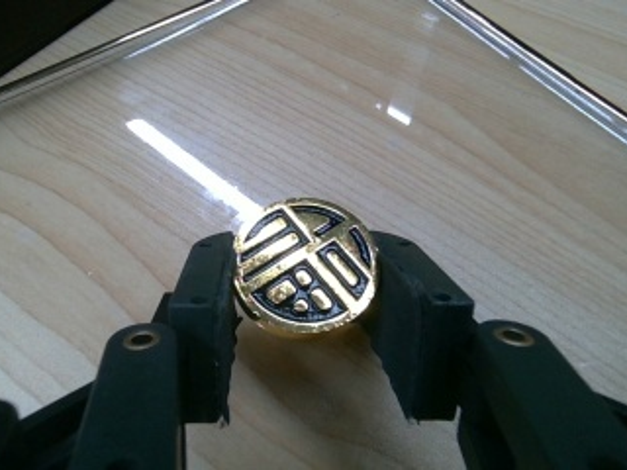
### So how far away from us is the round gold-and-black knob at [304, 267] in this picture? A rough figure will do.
~9 centimeters

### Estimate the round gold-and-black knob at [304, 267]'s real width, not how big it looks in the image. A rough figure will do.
~3 centimeters

